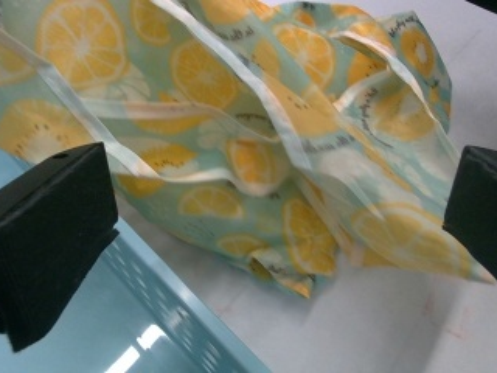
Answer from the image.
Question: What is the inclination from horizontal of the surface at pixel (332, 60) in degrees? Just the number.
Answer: 32

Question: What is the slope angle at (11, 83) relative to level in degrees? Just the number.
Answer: 59

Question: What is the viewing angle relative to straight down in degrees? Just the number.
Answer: 34

